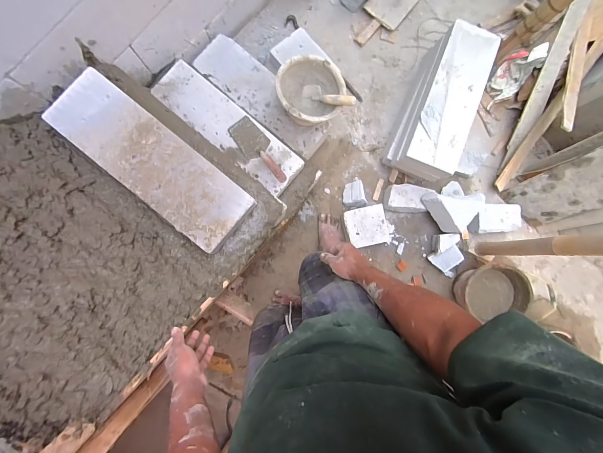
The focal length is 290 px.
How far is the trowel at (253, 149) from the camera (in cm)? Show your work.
Endpoints: (237, 121), (283, 182)
True size ≈ 28.6 cm
Size in pixels = √((283 − 237)² + (182 − 121)²) = 76 px
Depth = focal length × true size / size in pixels = 290 × 28.6 / 76 = 109.1 cm
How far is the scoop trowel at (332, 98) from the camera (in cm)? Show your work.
Endpoints: (302, 89), (355, 103)
True size ≈ 20.9 cm
Size in pixels = √((355 − 302)² + (103 − 89)²) = 55 px
Depth = focal length × true size / size in pixels = 290 × 20.9 / 55 = 110.2 cm
